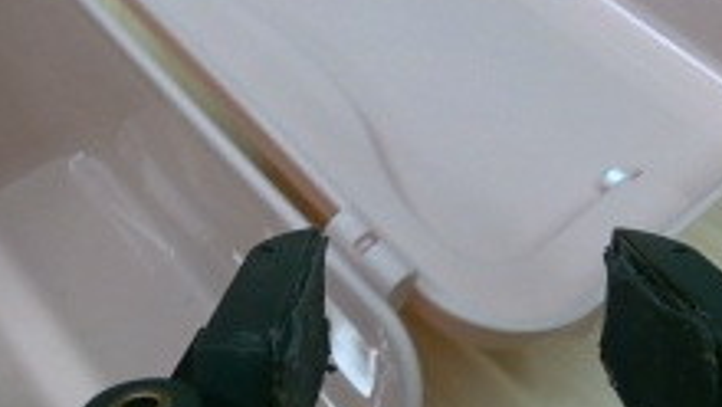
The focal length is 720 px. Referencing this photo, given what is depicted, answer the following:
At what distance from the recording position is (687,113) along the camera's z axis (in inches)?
8.49

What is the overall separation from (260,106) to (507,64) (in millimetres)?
89

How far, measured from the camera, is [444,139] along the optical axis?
20.0 cm

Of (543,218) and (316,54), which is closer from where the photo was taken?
(543,218)

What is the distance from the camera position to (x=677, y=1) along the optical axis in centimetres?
23.3

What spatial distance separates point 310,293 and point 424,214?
0.312ft

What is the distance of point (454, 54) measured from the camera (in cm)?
22.3

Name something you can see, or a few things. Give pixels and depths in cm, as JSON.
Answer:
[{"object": "hinge", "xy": [365, 247], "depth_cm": 13.9}]

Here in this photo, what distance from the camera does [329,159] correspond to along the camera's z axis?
0.573 ft

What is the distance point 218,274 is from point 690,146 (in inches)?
6.70

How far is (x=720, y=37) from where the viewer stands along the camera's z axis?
22.6 cm

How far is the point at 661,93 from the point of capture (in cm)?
22.1

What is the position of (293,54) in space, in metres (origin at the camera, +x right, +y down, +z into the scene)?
(-0.019, -0.042, 0.207)

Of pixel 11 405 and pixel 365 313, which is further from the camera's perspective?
pixel 11 405

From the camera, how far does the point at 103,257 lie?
28.4cm

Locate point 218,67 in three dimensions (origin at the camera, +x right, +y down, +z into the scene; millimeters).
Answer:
(-35, -33, 179)

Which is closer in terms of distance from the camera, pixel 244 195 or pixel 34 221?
pixel 244 195

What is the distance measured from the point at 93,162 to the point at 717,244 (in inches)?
10.32
